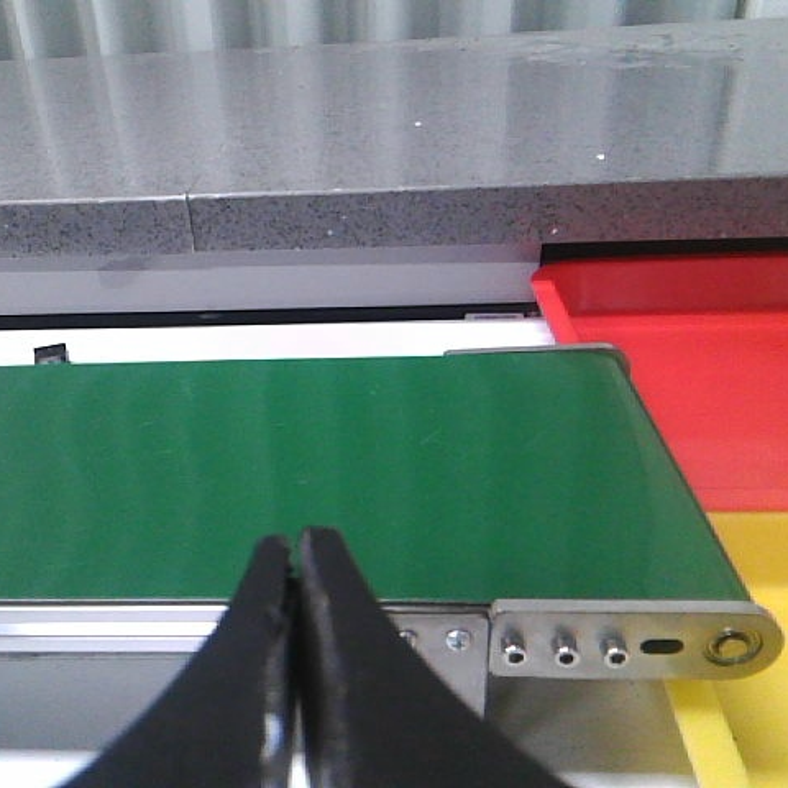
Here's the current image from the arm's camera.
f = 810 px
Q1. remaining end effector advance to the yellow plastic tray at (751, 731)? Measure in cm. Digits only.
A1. 11.3

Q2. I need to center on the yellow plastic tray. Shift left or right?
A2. right

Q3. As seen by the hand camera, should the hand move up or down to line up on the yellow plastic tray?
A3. down

